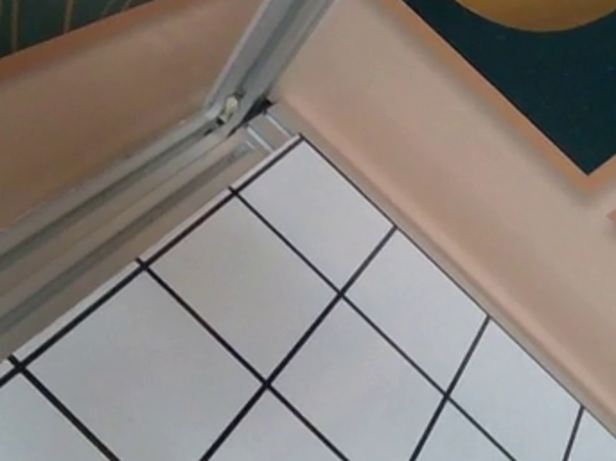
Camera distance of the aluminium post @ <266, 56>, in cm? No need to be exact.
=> 56 centimetres
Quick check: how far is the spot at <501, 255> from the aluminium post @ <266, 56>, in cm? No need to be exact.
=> 24 centimetres
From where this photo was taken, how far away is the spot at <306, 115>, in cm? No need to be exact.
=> 59 centimetres
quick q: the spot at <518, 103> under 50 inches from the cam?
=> yep
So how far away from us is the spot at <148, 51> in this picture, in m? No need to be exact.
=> 0.41 metres
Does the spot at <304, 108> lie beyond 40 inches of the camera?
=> nope
